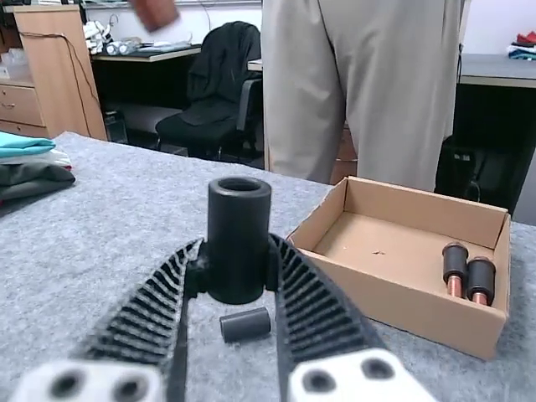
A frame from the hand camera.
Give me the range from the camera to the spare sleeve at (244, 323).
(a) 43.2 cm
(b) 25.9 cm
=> b
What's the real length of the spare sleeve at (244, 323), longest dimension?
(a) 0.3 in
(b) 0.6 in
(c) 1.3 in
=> c
